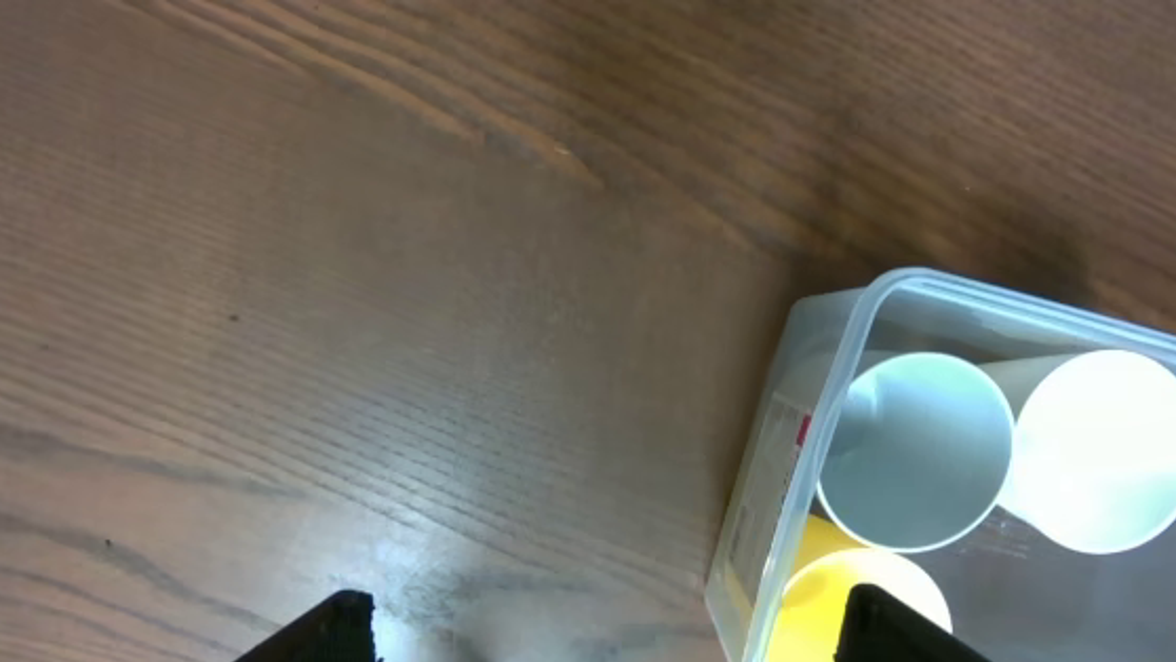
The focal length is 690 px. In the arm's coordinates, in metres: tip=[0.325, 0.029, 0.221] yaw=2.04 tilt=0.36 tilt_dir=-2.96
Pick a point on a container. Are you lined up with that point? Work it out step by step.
Container: pixel (1124, 631)
Spot straight below the gripper: (540, 397)
Gap right in the image ≈ 0.320 m
Gap up in the image ≈ -0.131 m
Image right, in the arm's axes = (cos(yaw), sin(yaw)) = (cos(2.04), sin(2.04)) = (-0.452, 0.892)
Image up, in the arm's axes = (-sin(yaw), cos(yaw)) = (-0.892, -0.452)
Move = gap right × image right + gap up × image up = 0.320 × (-0.452, 0.892) + (-0.131) × (-0.892, -0.452) = (-0.028, 0.345) m
Target = tip + move = (0.325, 0.029) + (-0.028, 0.345) = (0.297, 0.374) m
Distance to move = √((-0.028)² + 0.345²) = 0.346 m
Lined up (within 0.02 m)? 0.346 ≥ 0.02, so no
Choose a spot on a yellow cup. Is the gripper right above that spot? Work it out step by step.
Yellow cup: pixel (837, 566)
Spot straight below the gripper: (540, 397)
Gap right in the image ≈ 0.120 m
Gap up in the image ≈ -0.061 m
Image right, in the arm's axes = (cos(yaw), sin(yaw)) = (cos(2.04), sin(2.04)) = (-0.452, 0.892)
Image up, in the arm's axes = (-sin(yaw), cos(yaw)) = (-0.892, -0.452)
Move = gap right × image right + gap up × image up = 0.120 × (-0.452, 0.892) + (-0.061) × (-0.892, -0.452) = (0.000, 0.135) m
Target = tip + move = (0.325, 0.029) + (0.000, 0.135) = (0.325, 0.164) m
Distance to move = √(0.000² + 0.135²) = 0.135 m
Lined up (within 0.02 m)? 0.135 ≥ 0.02, so no
